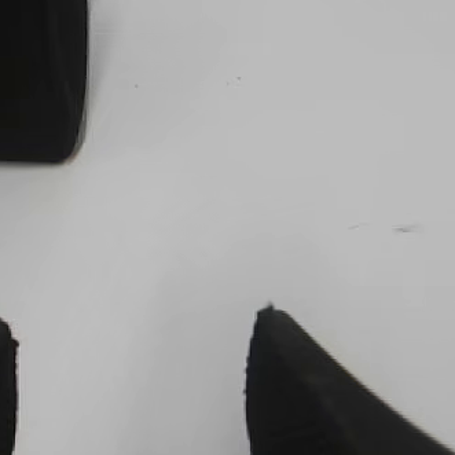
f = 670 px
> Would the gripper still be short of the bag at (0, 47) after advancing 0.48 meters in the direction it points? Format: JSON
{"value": false}
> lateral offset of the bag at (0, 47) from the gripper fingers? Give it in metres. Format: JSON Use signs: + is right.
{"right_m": -0.062}
